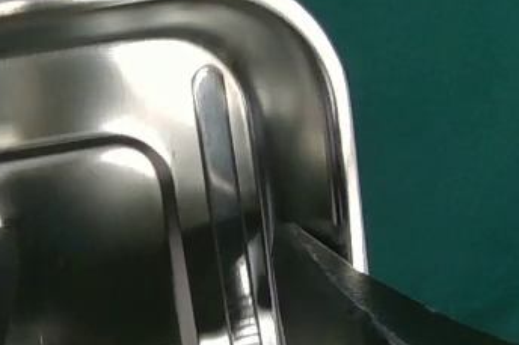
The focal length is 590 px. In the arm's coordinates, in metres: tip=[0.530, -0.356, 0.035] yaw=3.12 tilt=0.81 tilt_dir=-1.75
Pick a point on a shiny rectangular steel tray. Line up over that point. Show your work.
Shiny rectangular steel tray: at (147, 119)
Spot straight below the gripper: (145, 231)
Error right in the image ≈ 0.000 m
Error up in the image ≈ 0.028 m
Image right, in the arm's axes = (cos(yaw), sin(yaw)) = (cos(3.12), sin(3.12)) = (-1.000, 0.022)
Image up, in the arm's axes = (-sin(yaw), cos(yaw)) = (-0.022, -1.000)
Move = error right × image right + error up × image up = 0.000 × (-1.000, 0.022) + 0.028 × (-0.022, -1.000) = (-0.001, -0.028) m
New position = tip + move = (0.530, -0.356) + (-0.001, -0.028) = (0.529, -0.384) m
Length of the move = √((-0.001)² + (-0.028)²) = 0.028 m
Already lined up (within 0.02 m)? 0.028 ≥ 0.02, so no
